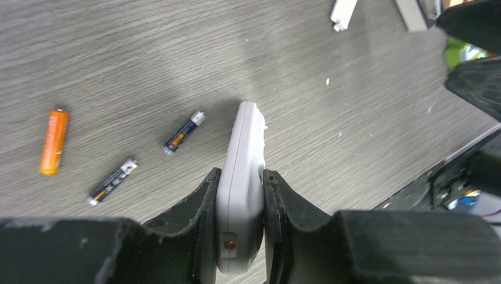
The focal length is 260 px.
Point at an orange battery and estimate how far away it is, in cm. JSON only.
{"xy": [58, 115], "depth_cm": 16.1}
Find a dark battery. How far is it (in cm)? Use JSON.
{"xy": [194, 122], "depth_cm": 19.9}
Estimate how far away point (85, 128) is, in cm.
17.7
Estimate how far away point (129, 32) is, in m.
0.174
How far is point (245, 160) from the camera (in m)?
0.123
